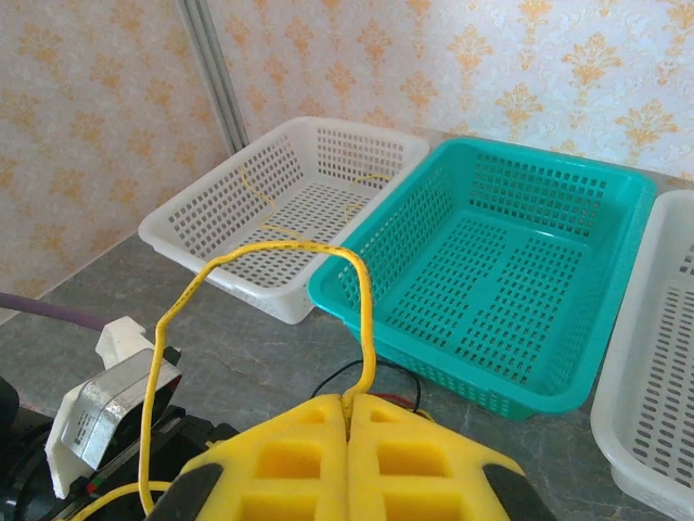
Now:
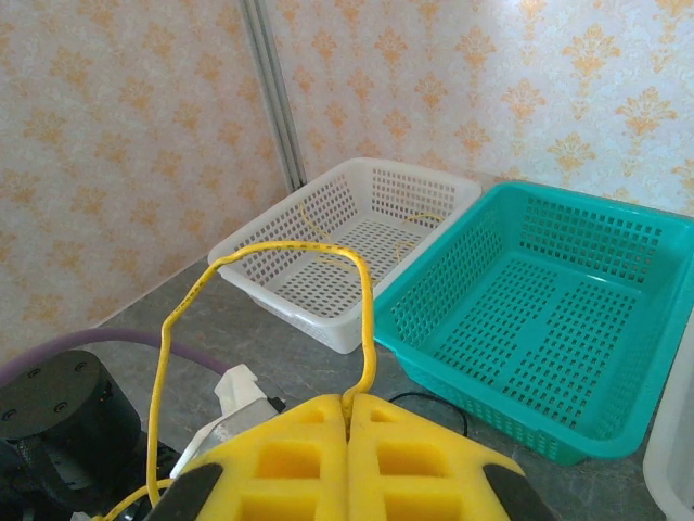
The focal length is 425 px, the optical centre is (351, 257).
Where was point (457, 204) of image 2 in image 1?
[405, 163]
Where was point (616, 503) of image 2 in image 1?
[564, 452]
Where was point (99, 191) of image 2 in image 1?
[6, 160]
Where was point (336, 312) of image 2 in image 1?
[284, 281]
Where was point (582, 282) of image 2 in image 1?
[531, 238]
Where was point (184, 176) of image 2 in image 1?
[110, 141]
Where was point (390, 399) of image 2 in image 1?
[342, 368]
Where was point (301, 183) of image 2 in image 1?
[243, 146]
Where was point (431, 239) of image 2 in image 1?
[378, 200]
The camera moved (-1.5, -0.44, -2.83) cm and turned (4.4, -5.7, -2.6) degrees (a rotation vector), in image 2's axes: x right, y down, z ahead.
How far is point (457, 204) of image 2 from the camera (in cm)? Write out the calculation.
Same point in image 1: (405, 163)
Lens distortion: small
Without the rotation = (405, 163) rotated by (-4.4, 5.7, 2.6) degrees = (451, 199)
Shift in x = 451 − 457 = -6 px, too small to triangulate
Estimated depth ≈ 65.9 cm
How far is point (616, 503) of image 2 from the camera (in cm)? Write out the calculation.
Same point in image 1: (564, 452)
Lens distortion: small
Without the rotation = (564, 452) rotated by (-4.4, 5.7, 2.6) degrees = (619, 518)
Shift in y = 518 − 503 = 15 px
Pixels from centre = 518 − 257 = 261 px
Depth = (focal length × move down − pixels from centre × move ahead) / shift = (425 × (-0.44) − 261 × (-2.83)) / 15 = (-187 − (-738.63)) / 15 = 551.63 / 15 = 36.8 cm
